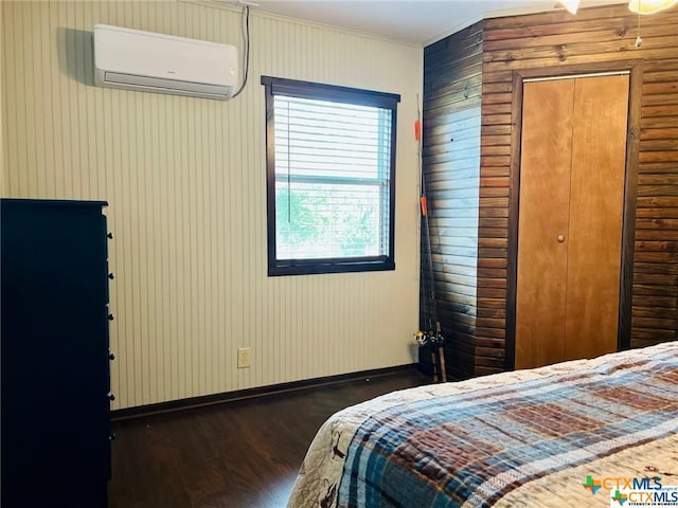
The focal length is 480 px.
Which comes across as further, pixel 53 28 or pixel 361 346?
pixel 361 346

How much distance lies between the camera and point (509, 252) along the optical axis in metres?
2.92

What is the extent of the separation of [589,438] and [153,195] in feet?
7.93

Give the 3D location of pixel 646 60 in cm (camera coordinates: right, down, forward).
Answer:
(169, -106, 261)

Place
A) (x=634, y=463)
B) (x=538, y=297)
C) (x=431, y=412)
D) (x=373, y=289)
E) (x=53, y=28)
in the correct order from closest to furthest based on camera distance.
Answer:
(x=634, y=463), (x=431, y=412), (x=53, y=28), (x=538, y=297), (x=373, y=289)

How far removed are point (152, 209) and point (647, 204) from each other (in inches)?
109

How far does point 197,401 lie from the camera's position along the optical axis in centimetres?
287

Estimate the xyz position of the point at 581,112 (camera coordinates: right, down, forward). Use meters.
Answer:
(1.40, -0.82, 2.75)

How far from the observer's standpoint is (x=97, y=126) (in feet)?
8.31

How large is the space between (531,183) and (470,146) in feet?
1.45

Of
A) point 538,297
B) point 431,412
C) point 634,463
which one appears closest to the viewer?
point 634,463

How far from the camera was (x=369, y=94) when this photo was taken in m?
3.28

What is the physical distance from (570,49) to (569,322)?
1601 mm

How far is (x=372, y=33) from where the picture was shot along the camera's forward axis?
324 cm

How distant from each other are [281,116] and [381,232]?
1080 millimetres

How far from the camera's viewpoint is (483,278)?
2982 millimetres

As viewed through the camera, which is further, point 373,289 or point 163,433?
point 373,289

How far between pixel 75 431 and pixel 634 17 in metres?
3.35

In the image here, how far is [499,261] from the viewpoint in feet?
9.68

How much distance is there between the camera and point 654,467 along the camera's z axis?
0.88m

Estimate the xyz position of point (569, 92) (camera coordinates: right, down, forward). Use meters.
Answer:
(1.34, -0.94, 2.77)

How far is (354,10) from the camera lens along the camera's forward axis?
2883 millimetres
